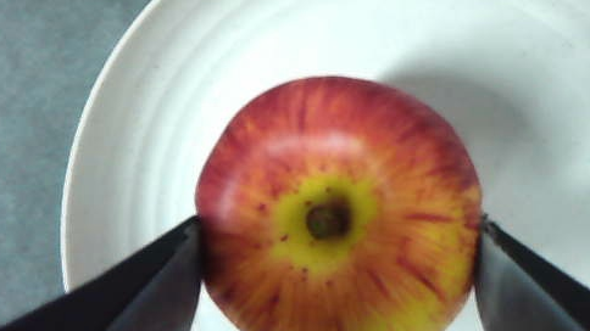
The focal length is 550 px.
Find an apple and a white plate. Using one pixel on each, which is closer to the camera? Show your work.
Apple: at (339, 198), depth ≈ 11.3 cm
White plate: at (583, 93), depth ≈ 15.7 cm
Comparison: 11.3 < 15.7
Answer: apple
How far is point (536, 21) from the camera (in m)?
0.159
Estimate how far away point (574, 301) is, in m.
0.094
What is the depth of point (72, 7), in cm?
21.2
